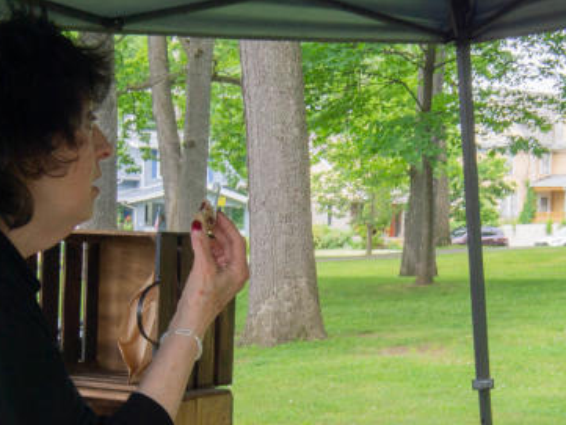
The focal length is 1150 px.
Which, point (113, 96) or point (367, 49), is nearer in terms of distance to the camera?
point (113, 96)

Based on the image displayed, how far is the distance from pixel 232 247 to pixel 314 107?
14235 mm

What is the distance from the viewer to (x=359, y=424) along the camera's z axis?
27.5 feet

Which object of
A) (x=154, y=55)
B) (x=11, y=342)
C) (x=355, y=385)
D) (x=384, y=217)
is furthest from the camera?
(x=384, y=217)

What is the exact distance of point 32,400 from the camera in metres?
1.50

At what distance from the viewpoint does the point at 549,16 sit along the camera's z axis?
3129mm

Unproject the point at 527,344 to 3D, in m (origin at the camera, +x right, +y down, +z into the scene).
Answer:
(2.55, 1.38, 11.80)

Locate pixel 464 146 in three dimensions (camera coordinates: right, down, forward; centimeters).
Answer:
(53, -19, 330)

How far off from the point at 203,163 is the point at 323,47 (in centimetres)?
353

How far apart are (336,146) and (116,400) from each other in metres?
17.5

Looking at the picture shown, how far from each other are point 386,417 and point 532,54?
8.74 meters

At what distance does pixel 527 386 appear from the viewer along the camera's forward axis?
9.69 metres

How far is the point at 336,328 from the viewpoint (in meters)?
13.2

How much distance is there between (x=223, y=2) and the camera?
321 centimetres

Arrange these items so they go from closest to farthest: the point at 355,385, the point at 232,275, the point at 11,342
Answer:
the point at 11,342 < the point at 232,275 < the point at 355,385

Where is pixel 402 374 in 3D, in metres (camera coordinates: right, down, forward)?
(1.07, 1.45, 10.27)

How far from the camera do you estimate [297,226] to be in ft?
37.3

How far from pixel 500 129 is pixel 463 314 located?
3319 mm

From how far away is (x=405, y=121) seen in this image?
1444 centimetres

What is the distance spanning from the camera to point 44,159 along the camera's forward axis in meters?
1.69

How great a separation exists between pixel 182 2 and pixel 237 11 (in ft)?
0.50

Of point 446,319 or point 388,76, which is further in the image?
point 388,76

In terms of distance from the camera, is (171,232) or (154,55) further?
(154,55)
